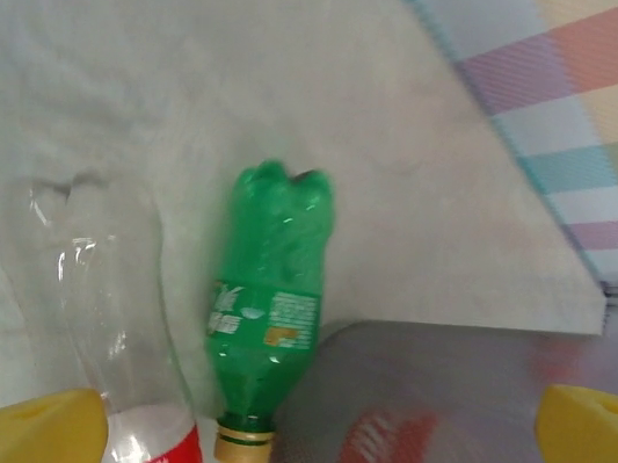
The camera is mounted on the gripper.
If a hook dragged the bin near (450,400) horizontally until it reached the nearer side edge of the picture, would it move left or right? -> right
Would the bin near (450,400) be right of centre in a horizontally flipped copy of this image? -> no
